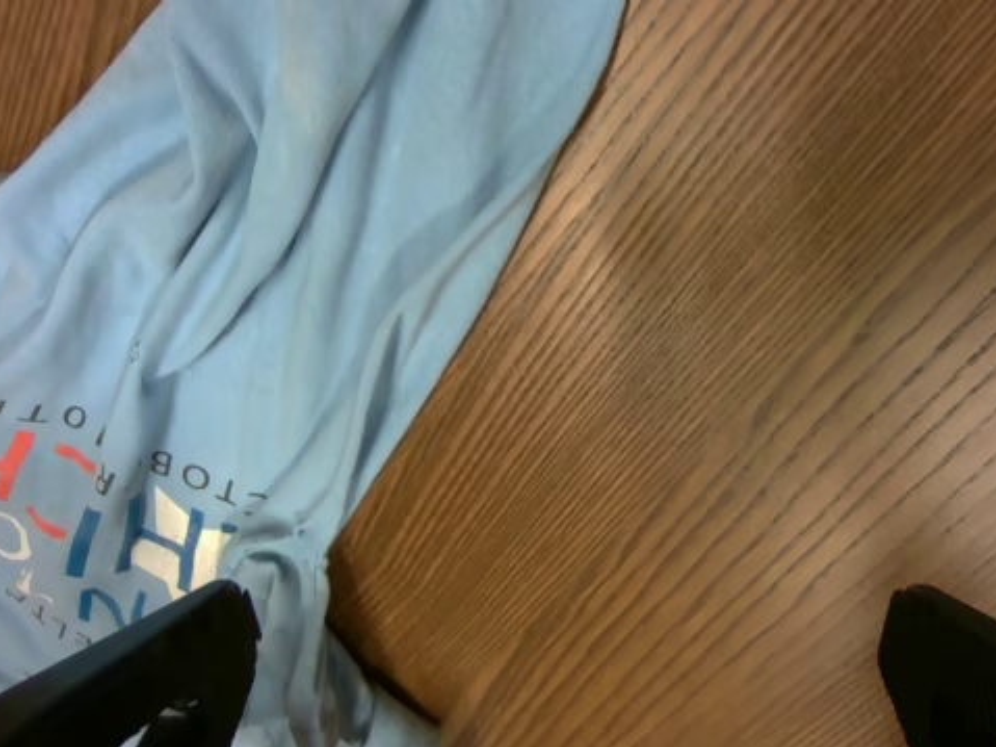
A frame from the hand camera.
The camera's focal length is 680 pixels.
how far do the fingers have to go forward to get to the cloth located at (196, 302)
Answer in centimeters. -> About 19.1 cm
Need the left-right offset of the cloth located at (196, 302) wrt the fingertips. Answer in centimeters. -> Left by 15.5 cm
